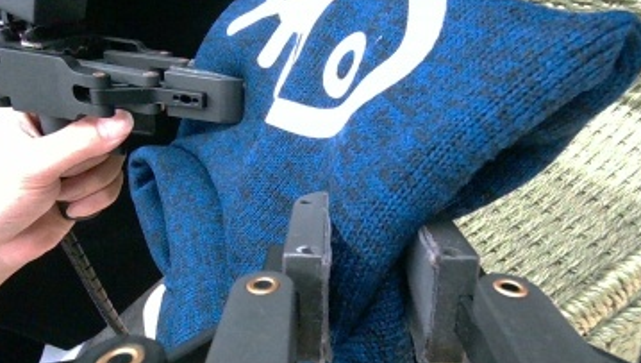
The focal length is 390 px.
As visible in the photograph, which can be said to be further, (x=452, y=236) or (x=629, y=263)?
(x=629, y=263)

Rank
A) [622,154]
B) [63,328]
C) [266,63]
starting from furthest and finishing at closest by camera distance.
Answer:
[63,328] > [622,154] > [266,63]

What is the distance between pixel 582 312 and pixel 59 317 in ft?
4.146

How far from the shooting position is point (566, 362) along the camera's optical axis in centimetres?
4.9

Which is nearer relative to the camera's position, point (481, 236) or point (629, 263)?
point (629, 263)

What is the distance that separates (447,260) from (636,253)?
0.112 metres

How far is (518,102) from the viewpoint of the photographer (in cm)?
7.0

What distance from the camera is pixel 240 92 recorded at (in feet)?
0.671

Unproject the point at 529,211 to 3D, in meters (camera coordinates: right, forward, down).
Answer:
(0.155, 0.284, 0.022)

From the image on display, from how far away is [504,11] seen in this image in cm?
8.0

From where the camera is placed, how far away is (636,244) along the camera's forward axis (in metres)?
0.237

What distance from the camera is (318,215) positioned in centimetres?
8.5

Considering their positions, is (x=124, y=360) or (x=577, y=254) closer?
(x=124, y=360)

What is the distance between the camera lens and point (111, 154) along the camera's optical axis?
0.243 metres

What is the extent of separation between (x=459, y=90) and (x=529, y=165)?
0.029 m

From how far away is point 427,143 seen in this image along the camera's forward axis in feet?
0.255

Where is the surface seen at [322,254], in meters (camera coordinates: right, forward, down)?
(0.000, 0.069, 0.013)

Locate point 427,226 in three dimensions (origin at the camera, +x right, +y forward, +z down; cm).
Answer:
(2.3, 8.2, 0.9)

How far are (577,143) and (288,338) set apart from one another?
1.074ft

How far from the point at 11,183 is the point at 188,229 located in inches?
4.24

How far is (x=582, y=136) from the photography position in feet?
0.995

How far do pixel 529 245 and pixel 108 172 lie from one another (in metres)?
0.284

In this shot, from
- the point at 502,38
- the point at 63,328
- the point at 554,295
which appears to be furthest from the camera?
the point at 63,328
